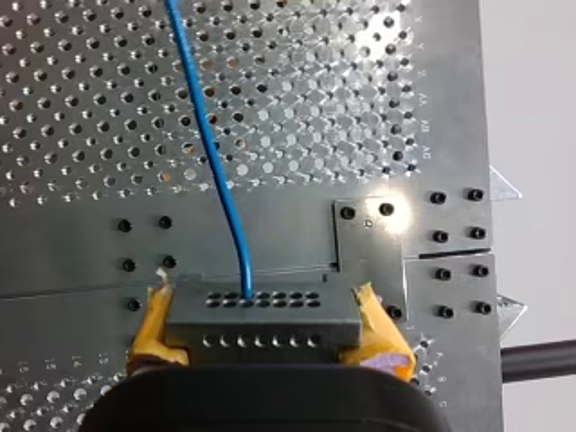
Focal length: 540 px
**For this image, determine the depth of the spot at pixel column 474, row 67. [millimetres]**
roughly 431 millimetres

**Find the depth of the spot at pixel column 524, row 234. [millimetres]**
roughly 463 millimetres

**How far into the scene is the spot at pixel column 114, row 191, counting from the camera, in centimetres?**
roughly 39.9 centimetres

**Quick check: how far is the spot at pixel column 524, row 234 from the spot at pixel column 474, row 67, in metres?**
roughly 0.144 metres

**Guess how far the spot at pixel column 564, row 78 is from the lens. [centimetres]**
roughly 45.8 centimetres

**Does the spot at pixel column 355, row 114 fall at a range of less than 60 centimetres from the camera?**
yep

